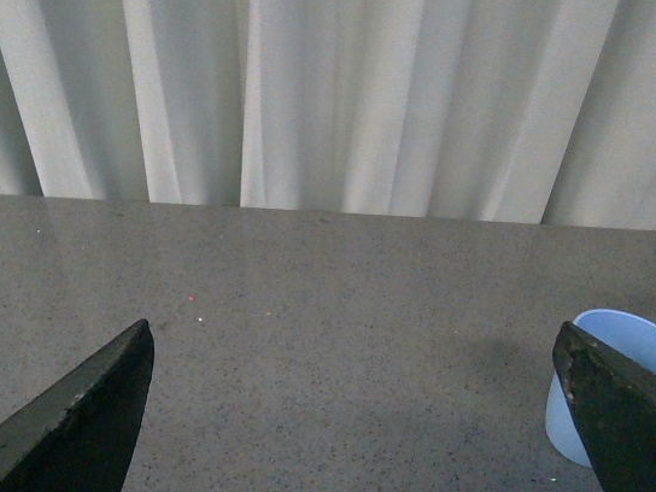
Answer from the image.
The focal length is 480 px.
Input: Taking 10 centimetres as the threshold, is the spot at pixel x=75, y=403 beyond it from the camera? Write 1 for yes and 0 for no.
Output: 0
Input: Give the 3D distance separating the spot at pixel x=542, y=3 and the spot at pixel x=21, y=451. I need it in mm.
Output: 617 millimetres
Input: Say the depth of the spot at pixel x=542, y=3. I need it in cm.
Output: 53.0 centimetres
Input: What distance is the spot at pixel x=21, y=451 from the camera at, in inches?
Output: 2.4 inches
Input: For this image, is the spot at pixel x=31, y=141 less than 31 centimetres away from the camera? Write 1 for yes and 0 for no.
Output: 0
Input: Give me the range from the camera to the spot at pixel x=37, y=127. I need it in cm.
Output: 60.3 centimetres
